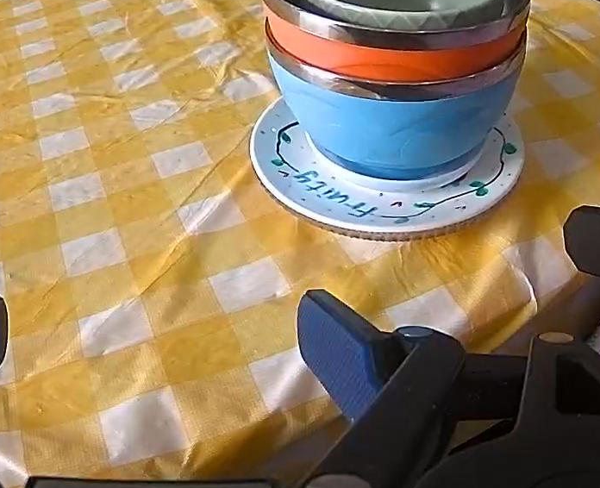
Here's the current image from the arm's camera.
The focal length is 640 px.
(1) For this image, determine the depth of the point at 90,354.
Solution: Approximately 10.1 inches
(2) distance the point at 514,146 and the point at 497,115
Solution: Approximately 1.6 inches
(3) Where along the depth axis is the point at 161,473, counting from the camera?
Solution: Approximately 8.6 inches
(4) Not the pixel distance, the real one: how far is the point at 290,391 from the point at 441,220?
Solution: Approximately 3.9 inches
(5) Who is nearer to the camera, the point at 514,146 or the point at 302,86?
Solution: The point at 302,86
